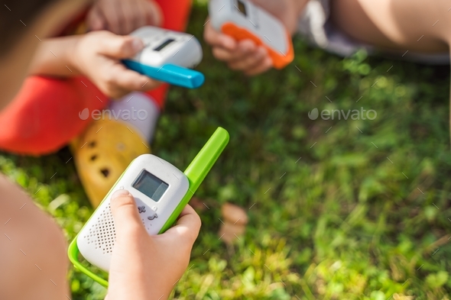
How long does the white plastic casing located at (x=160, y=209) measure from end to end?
105 mm
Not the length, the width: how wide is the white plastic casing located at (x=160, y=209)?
52 mm
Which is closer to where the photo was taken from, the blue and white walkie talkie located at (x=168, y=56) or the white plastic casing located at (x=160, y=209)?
The white plastic casing
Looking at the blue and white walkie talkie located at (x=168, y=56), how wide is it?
52 mm
